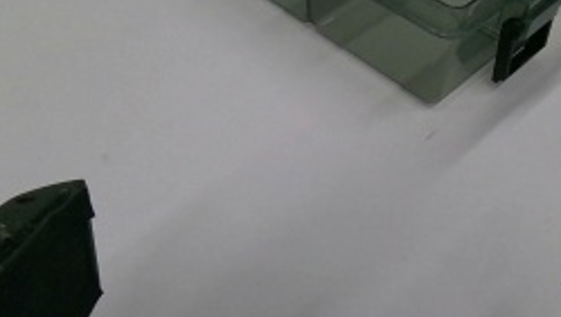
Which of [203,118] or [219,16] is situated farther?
[219,16]

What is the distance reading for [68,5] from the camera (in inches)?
8.94

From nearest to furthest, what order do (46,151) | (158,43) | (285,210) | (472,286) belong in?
(472,286)
(285,210)
(46,151)
(158,43)

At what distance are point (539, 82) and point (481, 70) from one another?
21 millimetres

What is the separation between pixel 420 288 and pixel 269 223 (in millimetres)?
49

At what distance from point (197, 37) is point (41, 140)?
73 millimetres

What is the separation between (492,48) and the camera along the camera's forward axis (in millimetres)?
175

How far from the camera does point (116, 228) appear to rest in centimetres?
15.3

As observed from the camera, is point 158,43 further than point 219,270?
Yes

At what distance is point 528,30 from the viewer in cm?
16.0

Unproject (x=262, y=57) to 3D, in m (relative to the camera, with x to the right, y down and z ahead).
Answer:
(-0.007, -0.040, 0.196)

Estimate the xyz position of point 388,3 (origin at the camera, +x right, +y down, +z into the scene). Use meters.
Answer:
(0.034, -0.048, 0.156)

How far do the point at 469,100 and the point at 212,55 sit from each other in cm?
10.0

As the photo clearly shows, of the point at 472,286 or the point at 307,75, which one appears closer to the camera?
the point at 472,286

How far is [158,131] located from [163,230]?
0.135 feet

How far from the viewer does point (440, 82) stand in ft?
0.535

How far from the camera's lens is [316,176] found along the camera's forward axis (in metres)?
0.160

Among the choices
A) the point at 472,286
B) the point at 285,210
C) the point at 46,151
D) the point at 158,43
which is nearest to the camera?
the point at 472,286

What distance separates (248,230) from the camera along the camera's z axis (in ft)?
0.489

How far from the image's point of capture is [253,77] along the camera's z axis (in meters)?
0.190

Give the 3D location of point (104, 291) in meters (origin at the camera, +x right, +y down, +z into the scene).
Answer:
(-0.050, 0.038, 0.140)

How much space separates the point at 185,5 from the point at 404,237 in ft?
0.467

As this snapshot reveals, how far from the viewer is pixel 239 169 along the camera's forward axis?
164mm
